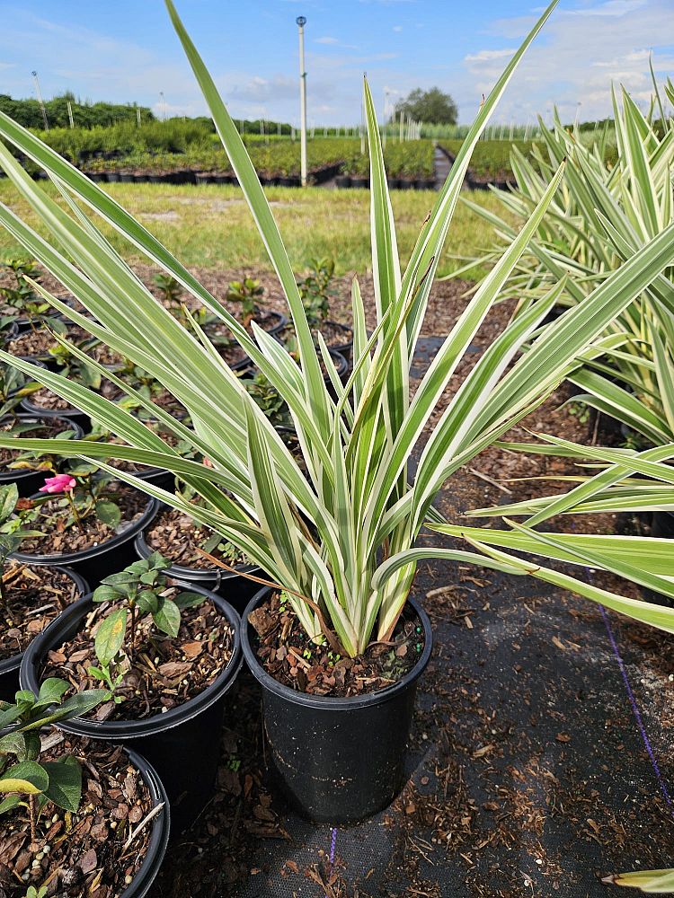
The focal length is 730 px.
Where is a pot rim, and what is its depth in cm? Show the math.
Location: (146, 722)
Edge pixels: (19, 679), (238, 672)
Size in pixels = sqrt((238 - 19)^2 + (679 - 672)^2) = 219 px
Physical size ≈ 28.0 cm
Depth = focal length * physical size / size in pixels = 730 * 28.0 / 219 = 93.3 cm
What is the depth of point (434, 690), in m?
1.205
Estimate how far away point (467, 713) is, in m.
1.169
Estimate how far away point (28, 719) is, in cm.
79.6
